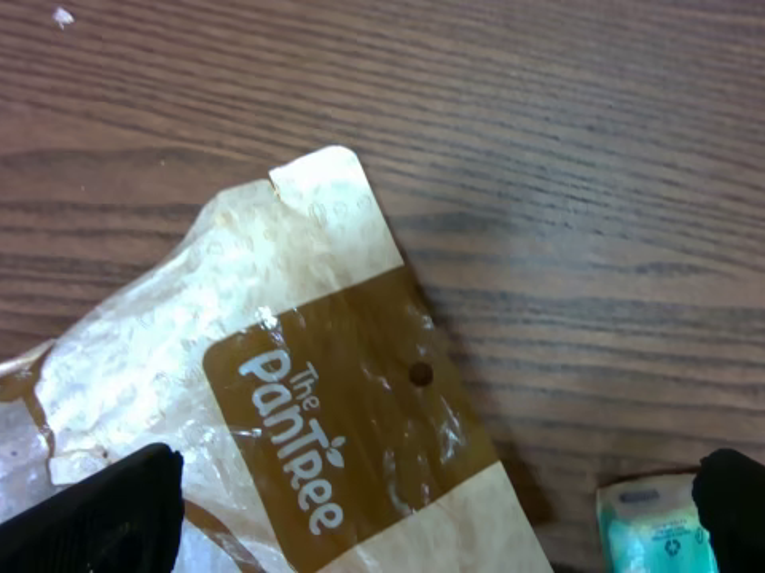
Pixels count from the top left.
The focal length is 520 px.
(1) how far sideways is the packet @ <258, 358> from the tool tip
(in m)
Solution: Just about 0.056 meters to the left.
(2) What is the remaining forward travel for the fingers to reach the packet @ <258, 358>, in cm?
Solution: Looks like 5.3 centimeters.
